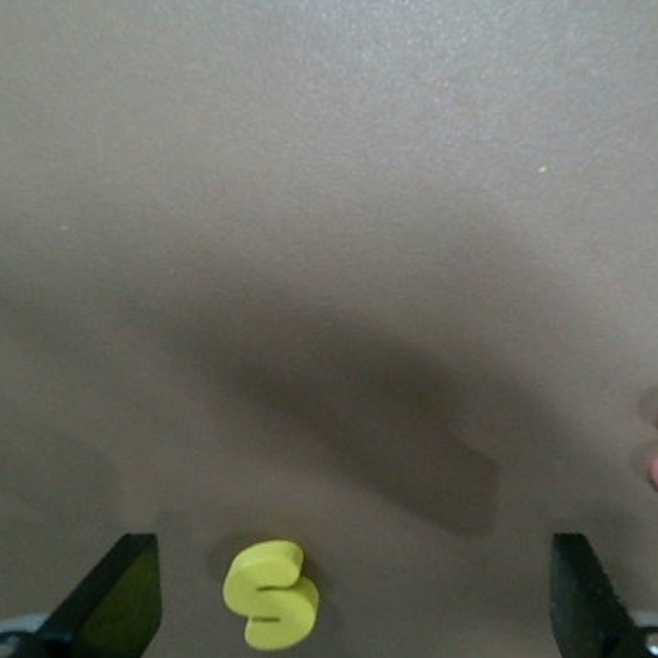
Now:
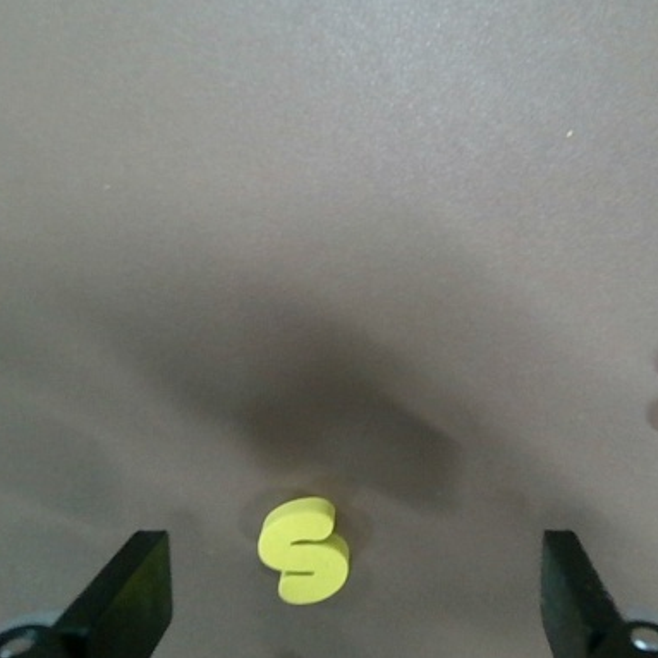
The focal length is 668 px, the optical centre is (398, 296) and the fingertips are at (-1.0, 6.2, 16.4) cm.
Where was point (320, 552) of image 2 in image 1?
[286, 598]
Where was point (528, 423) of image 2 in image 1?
[502, 469]
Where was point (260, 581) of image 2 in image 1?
[227, 625]
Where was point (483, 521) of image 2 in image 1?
[458, 566]
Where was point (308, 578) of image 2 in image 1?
[274, 624]
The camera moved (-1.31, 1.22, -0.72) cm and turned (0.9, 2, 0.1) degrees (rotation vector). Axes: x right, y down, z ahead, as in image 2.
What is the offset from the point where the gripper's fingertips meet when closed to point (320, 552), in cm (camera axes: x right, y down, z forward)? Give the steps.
Same point in image 1: (286, 598)
Lens distortion: small
With the camera's turn undone = (286, 598) rotated by (-0.9, -2, -0.1) degrees = (262, 613)
Shift in y = 613 - 552 = 61 px
Pixels from centre = 613 - 296 = 317 px
Depth = (focal length * move down - pixels from centre * move ahead) / shift = (668 * 1.22 - 317 * (-0.72)) / 61 = (814.96 - (-228.24)) / 61 = 1043.2 / 61 = 17.1 cm
Right of the camera = (x - centre x) * depth / focal length = (320 - 398) * 17.1 / 668 = -2.0 cm
Down from the camera = (y - centre y) * depth / focal length = (552 - 296) * 17.1 / 668 = 6.6 cm
Offset = (right, down, depth) - fingertips = (-2.0, 6.6, 17.1) - (-1.0, 6.2, 16.4) = (-1.0, 0.4, 0.7) cm
Is that point where the fingertips would close? maybe
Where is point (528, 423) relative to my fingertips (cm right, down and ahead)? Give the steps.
Same point in image 1: (502, 469)
Lens distortion: small
With the camera's turn undone = (502, 469) rotated by (-0.9, -2, -0.1) degrees = (479, 479)
Shift in y = 479 - 423 = 56 px
Pixels from centre = 479 - 296 = 183 px
Depth = (focal length * move down - pixels from centre * move ahead) / shift = (668 * 1.22 - 183 * (-0.72)) / 56 = (814.96 - (-131.76)) / 56 = 946.72 / 56 = 16.9 cm
Right of the camera = (x - centre x) * depth / focal length = (528 - 398) * 16.9 / 668 = 3.3 cm
Down from the camera = (y - centre y) * depth / focal length = (423 - 296) * 16.9 / 668 = 3.2 cm
Offset = (right, down, depth) - fingertips = (3.3, 3.2, 16.9) - (-1.0, 6.2, 16.4) = (4.3, -3.0, 0.5) cm
Is that point where the fingertips would close? no
